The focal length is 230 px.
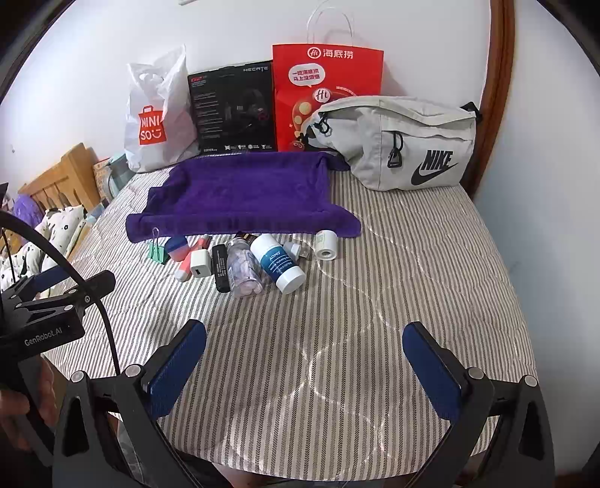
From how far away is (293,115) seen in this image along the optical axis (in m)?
0.437

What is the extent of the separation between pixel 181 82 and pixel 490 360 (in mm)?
785

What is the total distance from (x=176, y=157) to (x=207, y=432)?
0.600m

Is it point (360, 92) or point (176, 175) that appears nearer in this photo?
point (360, 92)

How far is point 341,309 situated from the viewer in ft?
0.877

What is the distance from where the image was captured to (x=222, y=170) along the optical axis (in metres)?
0.463

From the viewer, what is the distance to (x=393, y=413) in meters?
0.186

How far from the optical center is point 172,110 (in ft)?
1.309

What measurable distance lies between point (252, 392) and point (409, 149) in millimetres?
433

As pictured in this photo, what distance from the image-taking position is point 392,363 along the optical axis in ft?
0.731

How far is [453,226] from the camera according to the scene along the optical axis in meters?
0.369

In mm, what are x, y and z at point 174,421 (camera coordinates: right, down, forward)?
(-142, 180, 172)

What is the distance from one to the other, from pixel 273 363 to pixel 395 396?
0.136m

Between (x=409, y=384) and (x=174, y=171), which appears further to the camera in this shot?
(x=174, y=171)

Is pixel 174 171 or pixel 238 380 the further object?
pixel 174 171

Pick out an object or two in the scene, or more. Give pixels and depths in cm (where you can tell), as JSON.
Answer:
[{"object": "blue-labelled white bottle", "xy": [278, 265], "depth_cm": 26.8}, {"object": "clear pill bottle", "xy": [245, 268]}, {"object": "purple towel", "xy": [240, 192], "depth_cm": 41.7}, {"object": "white charger cube", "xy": [200, 264], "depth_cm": 28.2}, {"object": "grey Nike waist bag", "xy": [405, 143], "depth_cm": 34.4}, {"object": "small white roll", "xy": [325, 245], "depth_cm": 30.0}]

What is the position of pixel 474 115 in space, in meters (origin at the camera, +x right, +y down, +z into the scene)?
(0.387, -0.319, 0.343)

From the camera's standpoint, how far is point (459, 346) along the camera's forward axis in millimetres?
227
